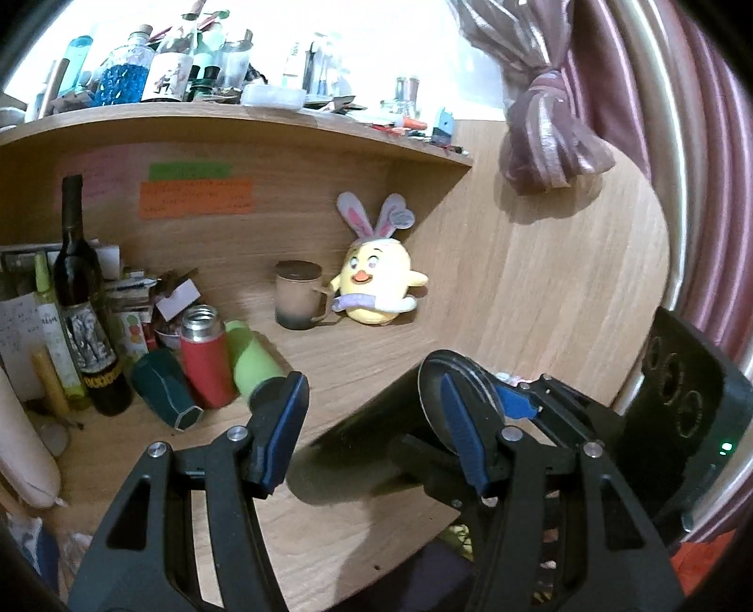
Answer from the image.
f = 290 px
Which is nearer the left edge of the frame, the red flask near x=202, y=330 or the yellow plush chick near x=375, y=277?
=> the red flask
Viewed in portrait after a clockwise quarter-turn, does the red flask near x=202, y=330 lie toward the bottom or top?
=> top
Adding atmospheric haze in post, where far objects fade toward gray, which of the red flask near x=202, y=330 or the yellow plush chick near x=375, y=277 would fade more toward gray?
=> the yellow plush chick
